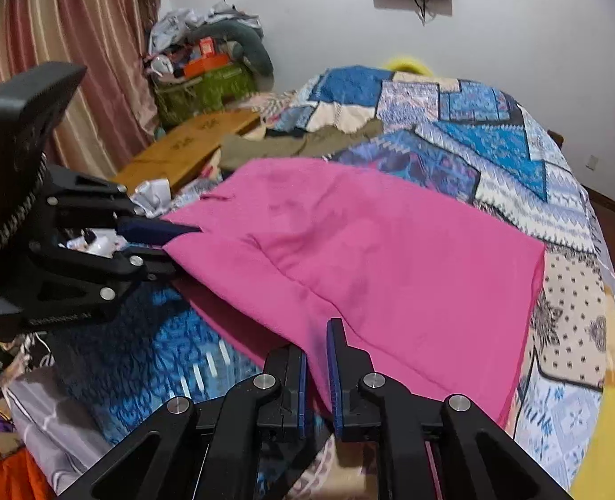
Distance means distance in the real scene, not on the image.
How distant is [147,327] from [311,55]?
5.787 feet

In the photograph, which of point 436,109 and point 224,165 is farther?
point 436,109

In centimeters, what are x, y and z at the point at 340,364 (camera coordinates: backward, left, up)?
(-8.6, -1.1, -3.8)

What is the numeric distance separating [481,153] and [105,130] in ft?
6.007

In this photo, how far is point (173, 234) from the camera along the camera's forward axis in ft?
0.536

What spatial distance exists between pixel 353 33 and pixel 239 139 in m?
1.218

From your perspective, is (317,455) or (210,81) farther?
(210,81)

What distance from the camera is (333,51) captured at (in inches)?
51.88

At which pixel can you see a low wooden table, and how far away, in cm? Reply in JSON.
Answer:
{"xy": [187, 148], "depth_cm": 72.8}

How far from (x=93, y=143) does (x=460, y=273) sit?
1820 millimetres

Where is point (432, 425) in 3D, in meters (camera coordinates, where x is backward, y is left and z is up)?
(-0.059, -0.035, -0.048)

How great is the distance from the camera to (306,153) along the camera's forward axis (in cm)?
50.5

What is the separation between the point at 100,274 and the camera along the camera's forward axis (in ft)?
0.356

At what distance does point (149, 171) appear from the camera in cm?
67.2

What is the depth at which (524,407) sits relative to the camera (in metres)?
0.140

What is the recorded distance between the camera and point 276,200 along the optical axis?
0.777 feet

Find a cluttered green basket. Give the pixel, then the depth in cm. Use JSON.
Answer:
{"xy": [204, 85], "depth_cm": 132.0}

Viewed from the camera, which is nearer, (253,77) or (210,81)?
(210,81)

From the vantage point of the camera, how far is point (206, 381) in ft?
0.393
